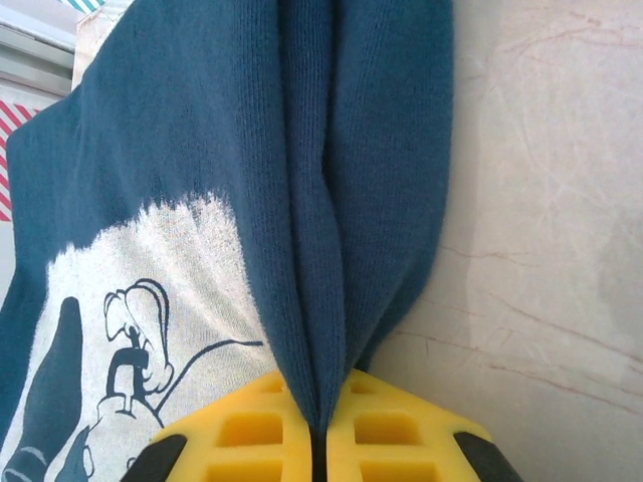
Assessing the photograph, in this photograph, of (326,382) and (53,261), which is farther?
(53,261)

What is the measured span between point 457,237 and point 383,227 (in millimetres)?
17

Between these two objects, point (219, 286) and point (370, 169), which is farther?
point (219, 286)

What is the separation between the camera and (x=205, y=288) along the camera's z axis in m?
0.113

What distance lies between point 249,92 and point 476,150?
4.7 centimetres

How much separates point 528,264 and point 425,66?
44 millimetres

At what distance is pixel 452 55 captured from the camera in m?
0.082

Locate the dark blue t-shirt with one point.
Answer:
(202, 151)

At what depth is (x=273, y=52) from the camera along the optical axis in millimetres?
71

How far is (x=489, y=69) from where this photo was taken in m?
0.080

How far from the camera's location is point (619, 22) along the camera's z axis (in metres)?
0.066

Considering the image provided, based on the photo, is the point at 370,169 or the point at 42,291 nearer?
the point at 370,169

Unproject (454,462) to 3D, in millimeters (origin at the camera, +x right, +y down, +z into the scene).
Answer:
(20, 31, 55)

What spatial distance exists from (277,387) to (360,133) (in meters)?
0.054

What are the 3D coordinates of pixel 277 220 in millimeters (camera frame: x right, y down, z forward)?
(-7, -4, 71)

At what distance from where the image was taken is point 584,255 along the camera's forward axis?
0.068 m

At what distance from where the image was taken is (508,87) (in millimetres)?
77

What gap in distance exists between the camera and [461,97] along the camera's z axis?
0.083 meters
